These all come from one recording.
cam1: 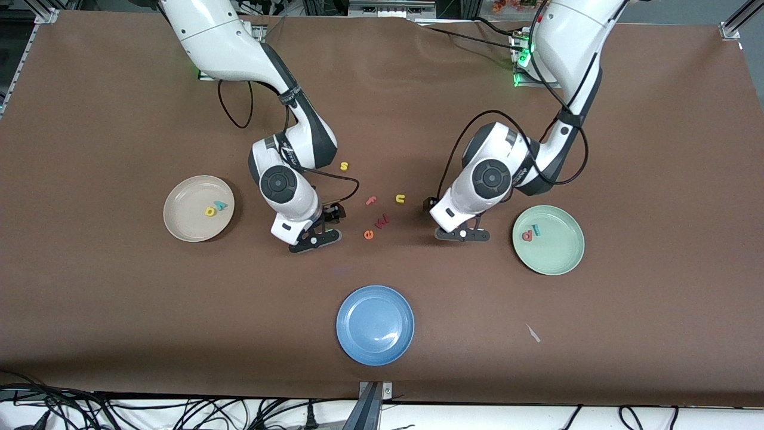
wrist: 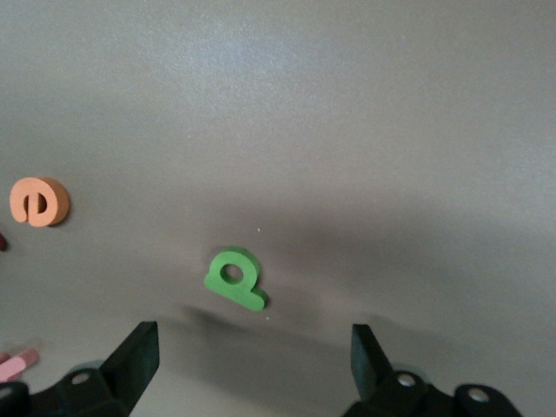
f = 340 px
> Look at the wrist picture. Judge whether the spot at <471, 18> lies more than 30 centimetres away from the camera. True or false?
false
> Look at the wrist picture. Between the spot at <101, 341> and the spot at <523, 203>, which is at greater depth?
The more distant is the spot at <101, 341>.
